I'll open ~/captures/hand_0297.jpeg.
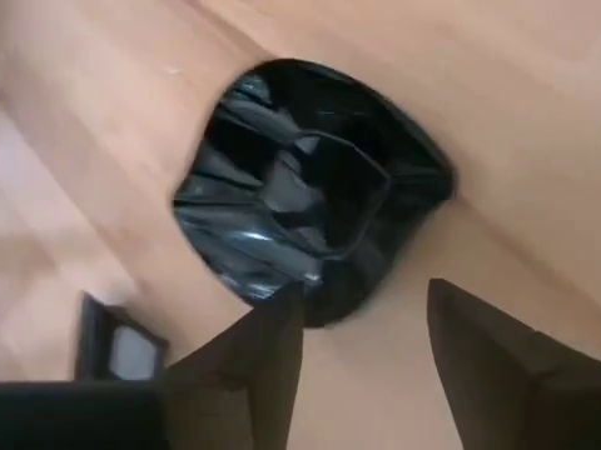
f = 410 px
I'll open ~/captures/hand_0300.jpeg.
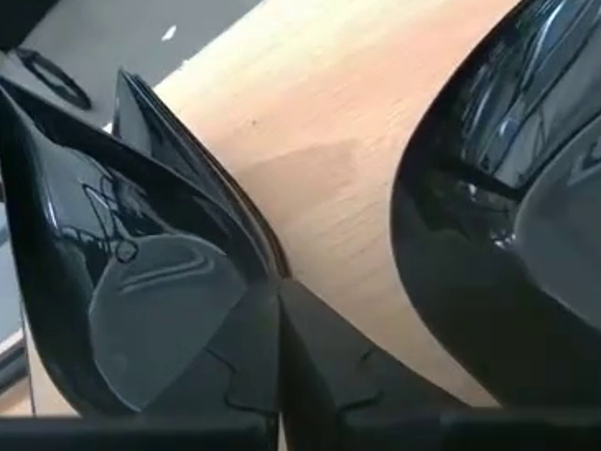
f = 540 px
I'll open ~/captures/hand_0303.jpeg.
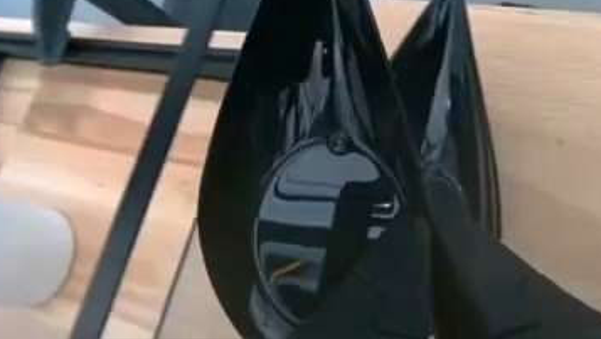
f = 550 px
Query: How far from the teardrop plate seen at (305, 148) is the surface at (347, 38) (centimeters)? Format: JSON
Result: {"estimate_cm": 2.9}
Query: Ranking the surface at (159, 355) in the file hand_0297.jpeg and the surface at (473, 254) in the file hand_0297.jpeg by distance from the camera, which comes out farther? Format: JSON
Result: {"estimate": "surface at (159, 355) in the file hand_0297.jpeg"}
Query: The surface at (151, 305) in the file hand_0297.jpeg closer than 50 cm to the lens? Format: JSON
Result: {"estimate": true}
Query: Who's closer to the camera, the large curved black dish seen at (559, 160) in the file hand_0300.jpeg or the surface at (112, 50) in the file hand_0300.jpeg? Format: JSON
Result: {"estimate": "large curved black dish seen at (559, 160) in the file hand_0300.jpeg"}
